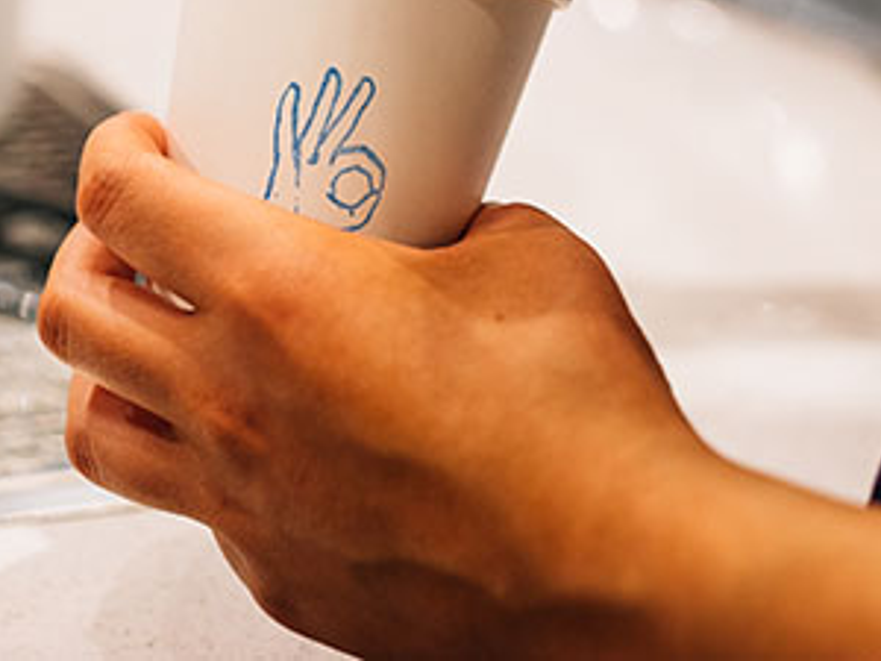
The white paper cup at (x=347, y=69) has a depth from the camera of 84.5cm.
